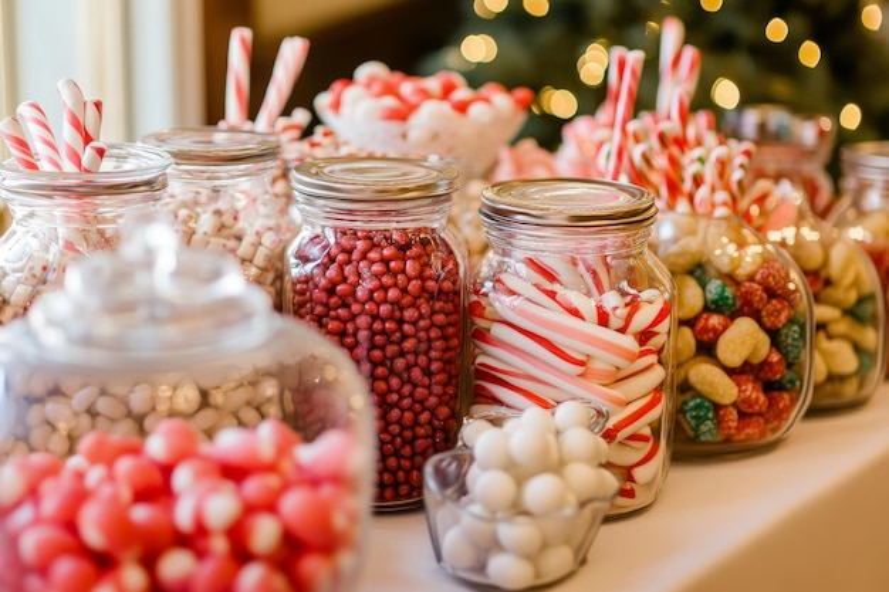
What depth would a depth sensor at the camera report for the red and white striped straw at [624, 112]? Reply in plain English.
Estimated at 115.7 cm.
At what distance from the camera does the white bowl of candy at [425, 115] appear? Reply in plain English.
Looks like 119.0 cm.
Could you check if the glass jar at [386, 300] is closer to the camera than 47 cm? Return a boolean.
False
When you look at this picture and think about how far things are from the camera, which would you say is nearer, the red and white candy stick at [239, 75] or the glass jar lid at [149, 303]? Reply in plain English.
The glass jar lid is closer to the camera.
Does the gap between the lens and the striped paper straw at [40, 135] exceed 210 cm? Return a boolean.
False
